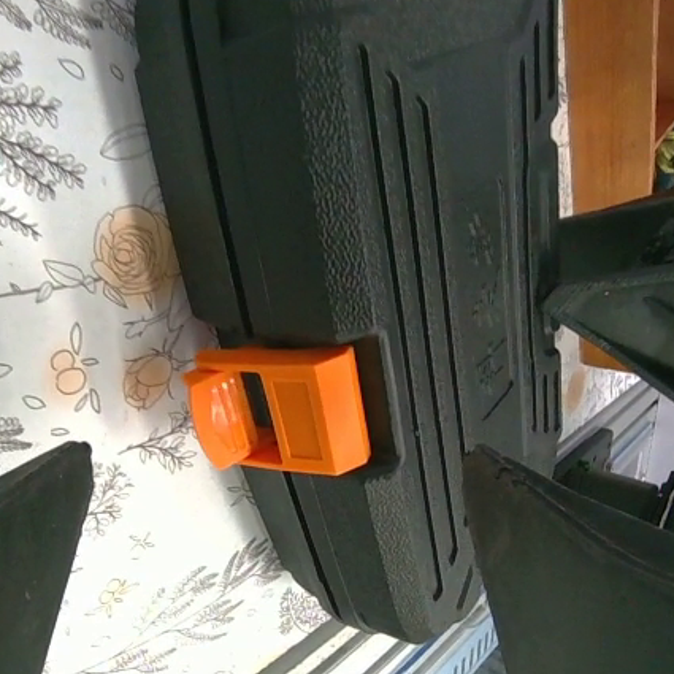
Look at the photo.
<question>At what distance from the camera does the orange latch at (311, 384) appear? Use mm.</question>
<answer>166 millimeters</answer>
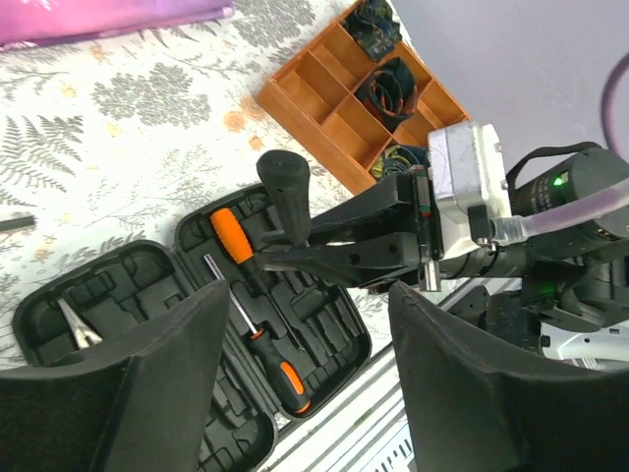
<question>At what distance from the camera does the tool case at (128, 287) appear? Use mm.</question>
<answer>378 millimeters</answer>
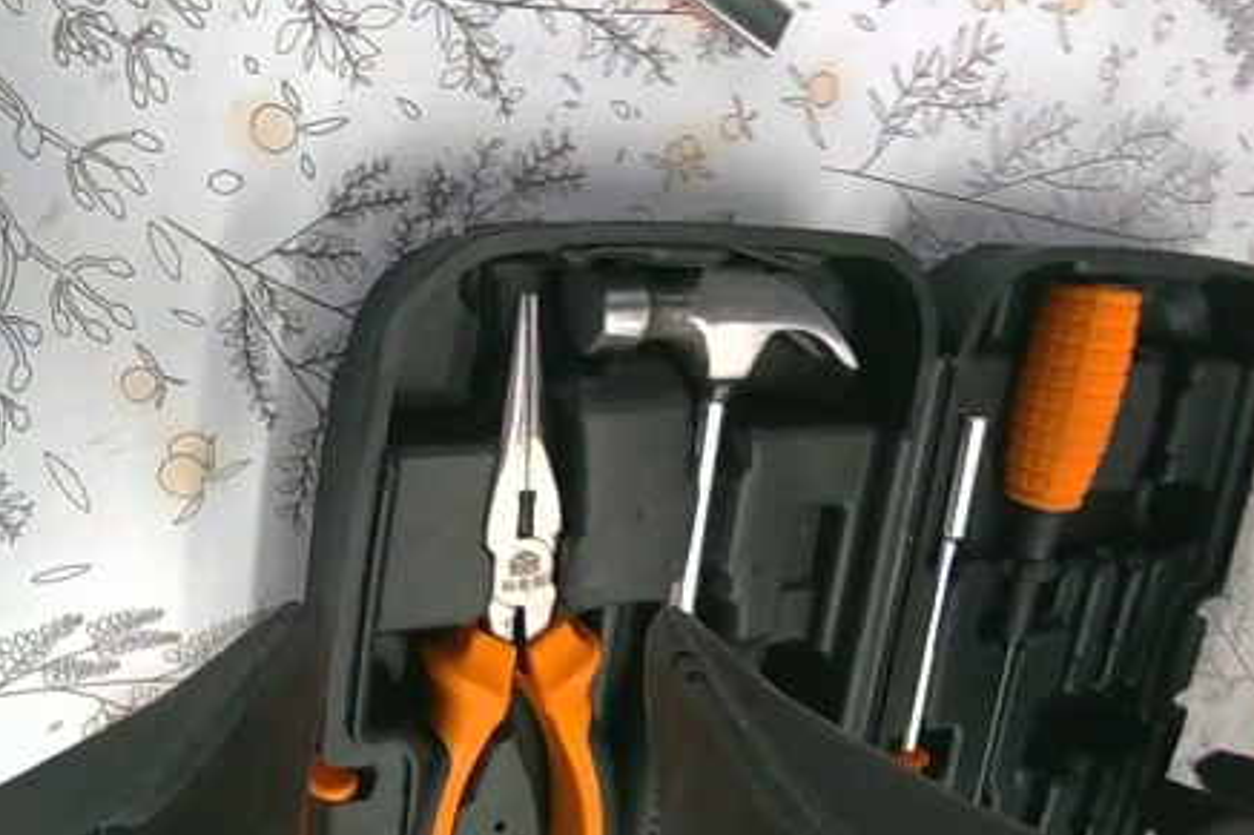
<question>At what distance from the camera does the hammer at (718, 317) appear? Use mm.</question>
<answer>231 millimeters</answer>
